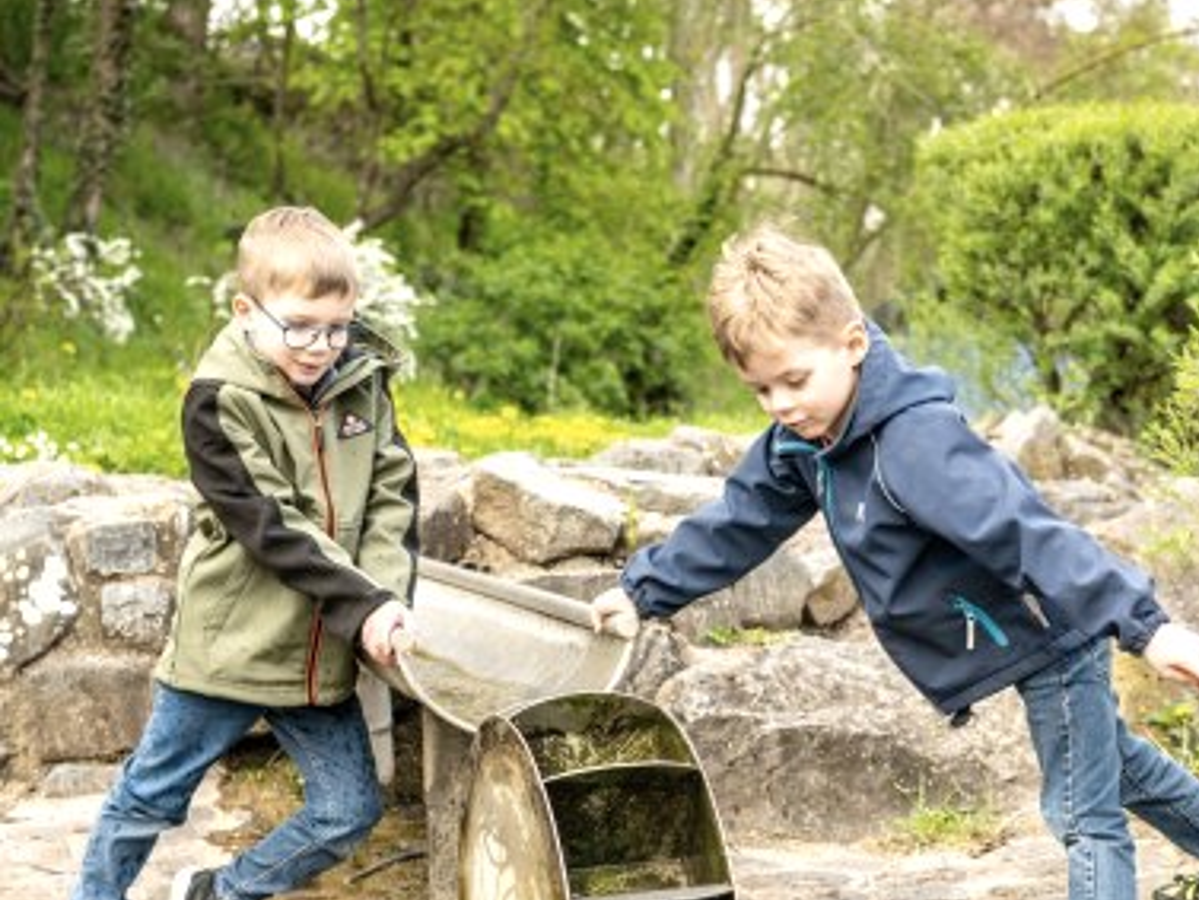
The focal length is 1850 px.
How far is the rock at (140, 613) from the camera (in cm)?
560.5
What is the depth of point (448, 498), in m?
5.988
